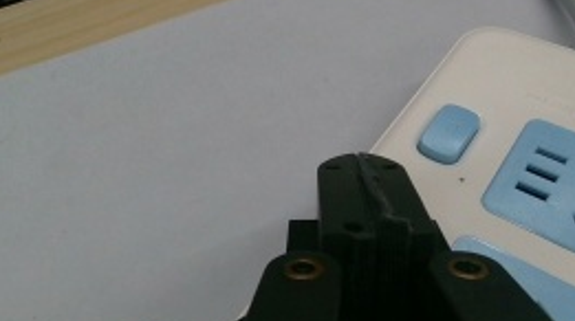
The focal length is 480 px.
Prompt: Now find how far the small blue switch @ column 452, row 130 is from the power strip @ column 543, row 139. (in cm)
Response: 2.3 cm

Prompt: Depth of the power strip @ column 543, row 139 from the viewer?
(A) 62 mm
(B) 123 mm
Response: (B) 123 mm

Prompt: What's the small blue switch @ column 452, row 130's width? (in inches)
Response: 0.5 in

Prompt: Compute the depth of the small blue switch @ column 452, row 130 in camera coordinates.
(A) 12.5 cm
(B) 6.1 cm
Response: (A) 12.5 cm

